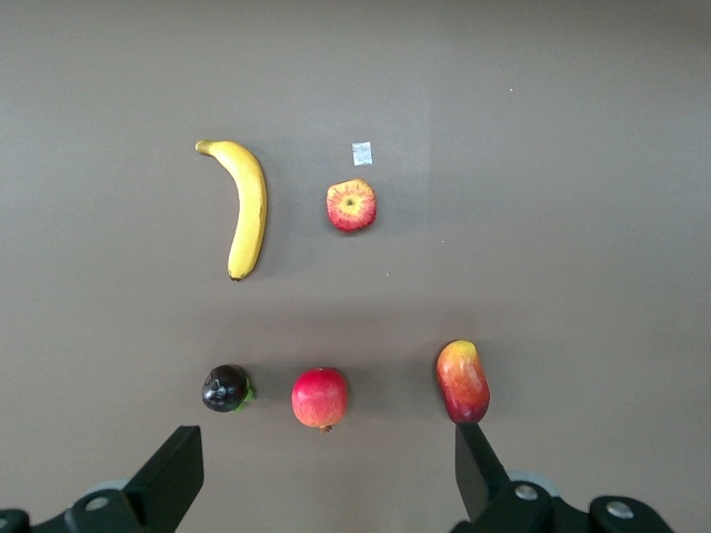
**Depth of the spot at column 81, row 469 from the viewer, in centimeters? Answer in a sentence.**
The z-distance from the camera to the spot at column 81, row 469 is 64.6 centimeters.

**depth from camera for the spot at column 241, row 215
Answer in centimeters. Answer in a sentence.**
The spot at column 241, row 215 sits 55.8 centimeters from the camera.

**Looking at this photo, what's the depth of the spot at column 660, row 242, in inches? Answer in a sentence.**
Seen from the camera, the spot at column 660, row 242 lies at a depth of 23.4 inches.

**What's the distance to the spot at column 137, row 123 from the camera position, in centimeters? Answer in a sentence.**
The spot at column 137, row 123 is at a depth of 57.6 centimeters.

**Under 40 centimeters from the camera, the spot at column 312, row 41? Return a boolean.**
False

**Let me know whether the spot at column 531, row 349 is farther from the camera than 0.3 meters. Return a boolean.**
True

